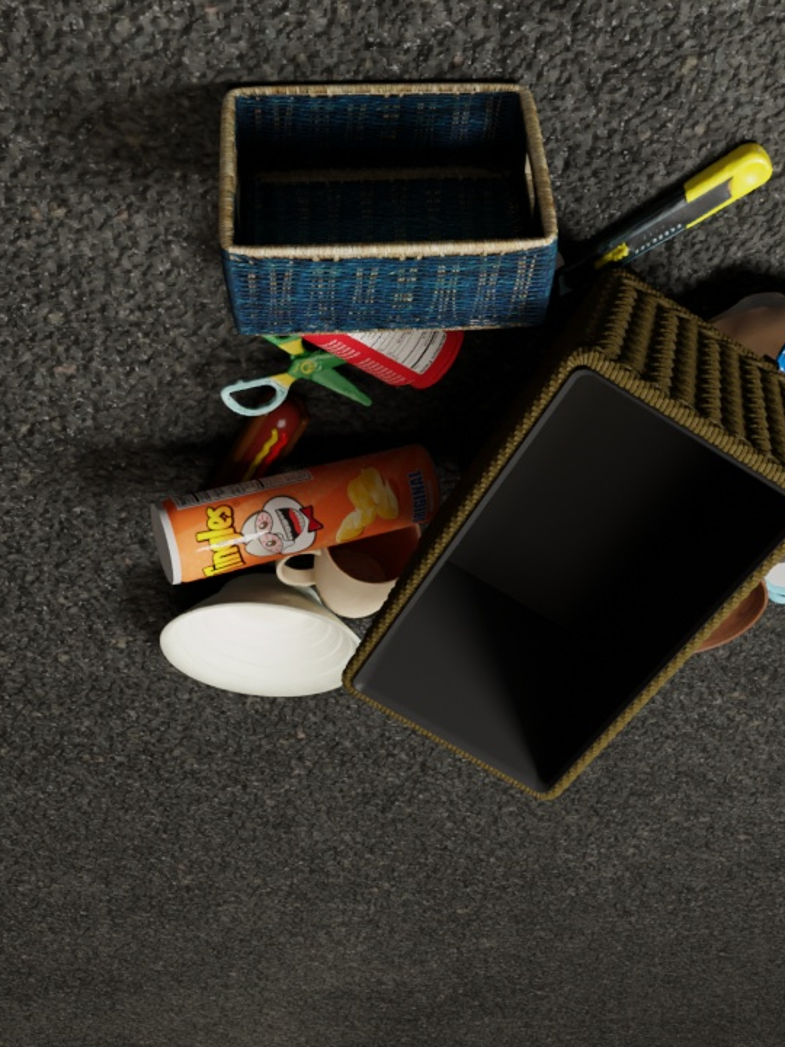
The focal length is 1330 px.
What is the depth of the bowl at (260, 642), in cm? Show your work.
Edge pixels: (159, 639), (360, 639)
True size across the view: about 17.7 cm
Size in pixels = 360 - 159 = 201 px
Distance from the camera = focal length * true size / size in pixels = 1330 * 17.7 / 201 = 117.1 cm
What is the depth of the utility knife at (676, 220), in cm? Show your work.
Edge pixels: (555, 290), (770, 155)
True size across the view: about 17.2 cm
Size in pixels = sqrt((770 - 555)^2 + (290 - 155)^2) = 254 px
Distance from the camera = focal length * true size / size in pixels = 1330 * 17.2 / 254 = 90.1 cm
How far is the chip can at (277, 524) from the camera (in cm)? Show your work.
Edge pixels: (156, 547), (438, 480)
True size across the view: about 22.0 cm
Size in pixels = sqrt((438 - 156)^2 + (547 - 480)^2) = 290 px
Distance from the camera = focal length * true size / size in pixels = 1330 * 22.0 / 290 = 100.9 cm
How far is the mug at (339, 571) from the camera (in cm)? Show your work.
Edge pixels: (275, 573), (420, 536)
True size across the view: about 12.4 cm
Size in pixels = sqrt((420 - 275)^2 + (573 - 536)^2) = 150 px
Distance from the camera = focal length * true size / size in pixels = 1330 * 12.4 / 150 = 109.9 cm
